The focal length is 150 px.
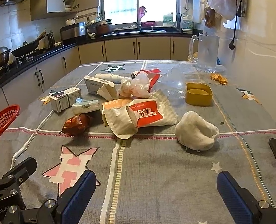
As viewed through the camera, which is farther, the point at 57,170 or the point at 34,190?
the point at 57,170

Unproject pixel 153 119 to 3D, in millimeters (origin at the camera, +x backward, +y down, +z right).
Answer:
(-257, 13, 26)

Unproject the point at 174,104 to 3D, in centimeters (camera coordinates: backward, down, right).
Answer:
(-33.8, -1.7, 8.3)

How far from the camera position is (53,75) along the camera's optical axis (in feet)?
4.204

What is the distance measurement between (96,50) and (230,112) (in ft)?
5.538

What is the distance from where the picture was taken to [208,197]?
14.7cm

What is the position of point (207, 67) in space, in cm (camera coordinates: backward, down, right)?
(-53.3, -17.9, 26.5)

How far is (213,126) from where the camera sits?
0.197 meters

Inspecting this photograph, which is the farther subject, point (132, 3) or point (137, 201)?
point (132, 3)

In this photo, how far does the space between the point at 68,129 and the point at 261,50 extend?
708 mm

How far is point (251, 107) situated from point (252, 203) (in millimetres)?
346

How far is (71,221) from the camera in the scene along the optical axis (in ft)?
0.207

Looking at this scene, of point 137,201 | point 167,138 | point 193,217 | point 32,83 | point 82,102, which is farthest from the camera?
point 32,83

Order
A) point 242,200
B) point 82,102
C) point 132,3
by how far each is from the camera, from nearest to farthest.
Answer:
point 242,200 < point 82,102 < point 132,3

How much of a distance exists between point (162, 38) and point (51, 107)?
143.7 centimetres

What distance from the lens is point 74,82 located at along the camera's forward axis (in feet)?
1.687

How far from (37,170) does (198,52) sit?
61.5 centimetres

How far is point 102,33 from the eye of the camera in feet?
6.005

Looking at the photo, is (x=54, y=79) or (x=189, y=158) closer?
(x=189, y=158)

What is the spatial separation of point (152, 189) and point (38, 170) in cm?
18.6

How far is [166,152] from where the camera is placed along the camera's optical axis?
217 mm

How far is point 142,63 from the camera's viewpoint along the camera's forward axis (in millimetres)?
639

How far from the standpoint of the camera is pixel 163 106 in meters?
0.284
